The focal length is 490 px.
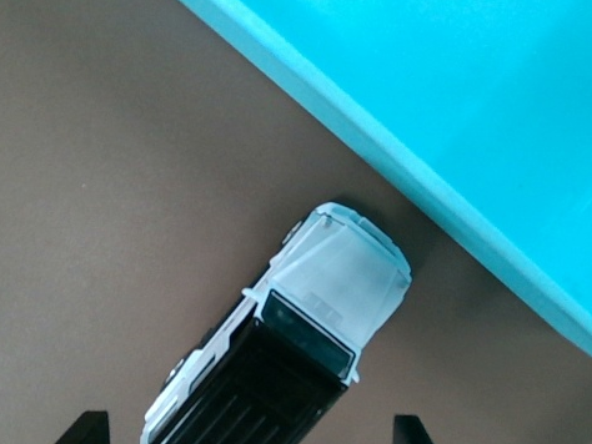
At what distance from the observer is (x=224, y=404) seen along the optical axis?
0.547 feet

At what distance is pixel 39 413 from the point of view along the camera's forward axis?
212 mm

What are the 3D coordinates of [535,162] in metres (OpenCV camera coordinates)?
(0.104, -0.026, 0.213)

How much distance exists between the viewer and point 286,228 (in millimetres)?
210

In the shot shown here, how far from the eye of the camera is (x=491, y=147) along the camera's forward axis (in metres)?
0.211

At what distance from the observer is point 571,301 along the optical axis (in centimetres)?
11.9

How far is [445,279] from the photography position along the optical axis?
0.216 m

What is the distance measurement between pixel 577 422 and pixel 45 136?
27.4cm

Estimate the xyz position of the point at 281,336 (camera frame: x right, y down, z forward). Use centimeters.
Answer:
(-0.5, 4.0, 16.6)

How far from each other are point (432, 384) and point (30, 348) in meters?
0.183

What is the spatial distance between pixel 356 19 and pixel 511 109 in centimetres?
7.6

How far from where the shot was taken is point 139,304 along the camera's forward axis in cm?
20.9

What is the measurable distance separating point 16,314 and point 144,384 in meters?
0.063

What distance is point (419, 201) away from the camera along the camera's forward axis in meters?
0.189

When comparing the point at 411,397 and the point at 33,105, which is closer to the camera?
the point at 33,105

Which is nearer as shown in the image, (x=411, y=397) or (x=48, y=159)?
(x=48, y=159)

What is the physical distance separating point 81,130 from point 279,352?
0.402ft

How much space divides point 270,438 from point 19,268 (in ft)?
0.425

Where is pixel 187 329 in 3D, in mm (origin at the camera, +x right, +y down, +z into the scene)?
(-48, 48, 212)

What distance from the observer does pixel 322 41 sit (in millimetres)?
202
